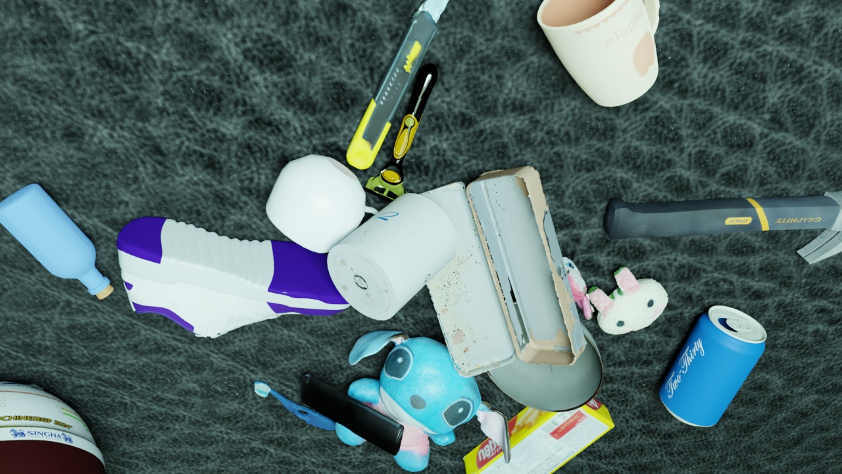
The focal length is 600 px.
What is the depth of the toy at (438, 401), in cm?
73.9
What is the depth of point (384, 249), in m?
0.550
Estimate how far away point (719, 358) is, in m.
0.726
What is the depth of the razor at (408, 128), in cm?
59.4
